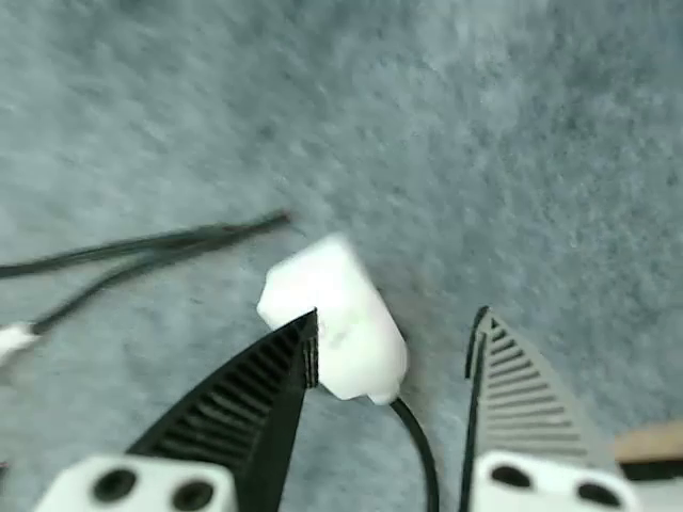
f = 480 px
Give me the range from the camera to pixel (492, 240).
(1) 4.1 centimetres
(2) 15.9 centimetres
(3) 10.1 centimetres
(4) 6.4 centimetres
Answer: (2)
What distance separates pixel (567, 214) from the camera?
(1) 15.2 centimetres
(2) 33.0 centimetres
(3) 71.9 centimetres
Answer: (1)
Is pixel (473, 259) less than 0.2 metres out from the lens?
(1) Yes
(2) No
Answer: (1)
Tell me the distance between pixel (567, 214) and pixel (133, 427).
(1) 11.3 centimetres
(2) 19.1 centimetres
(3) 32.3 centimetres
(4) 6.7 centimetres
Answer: (2)
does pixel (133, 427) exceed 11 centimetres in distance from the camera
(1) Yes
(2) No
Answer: (1)
